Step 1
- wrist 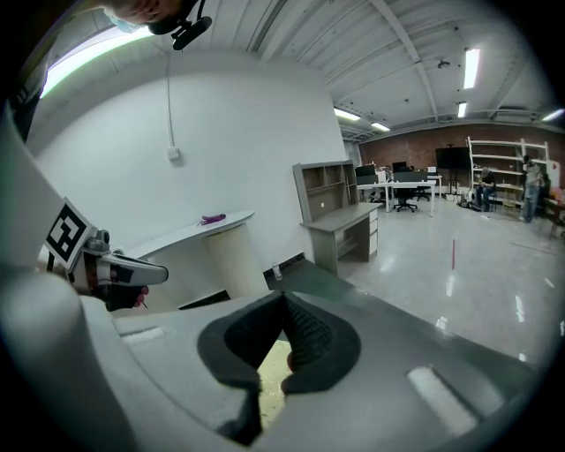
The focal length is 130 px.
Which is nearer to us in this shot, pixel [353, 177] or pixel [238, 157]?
pixel [238, 157]
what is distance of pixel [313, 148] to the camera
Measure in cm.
138
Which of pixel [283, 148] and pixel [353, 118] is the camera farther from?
pixel [353, 118]
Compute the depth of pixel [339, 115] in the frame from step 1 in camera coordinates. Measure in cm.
226
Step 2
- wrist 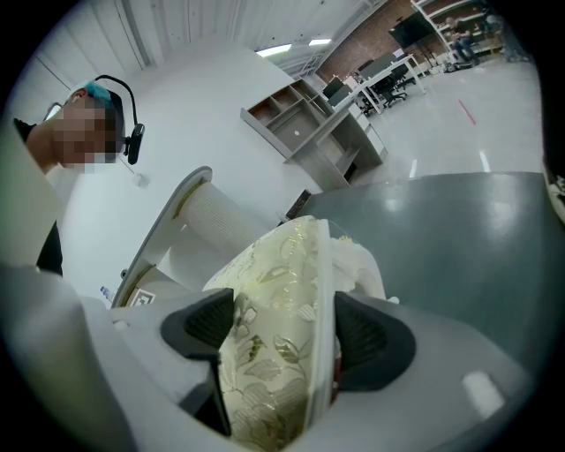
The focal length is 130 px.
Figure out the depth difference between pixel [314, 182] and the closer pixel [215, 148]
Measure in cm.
36
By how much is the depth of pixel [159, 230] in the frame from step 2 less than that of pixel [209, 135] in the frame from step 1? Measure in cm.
35
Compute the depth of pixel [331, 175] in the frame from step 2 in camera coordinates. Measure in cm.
103
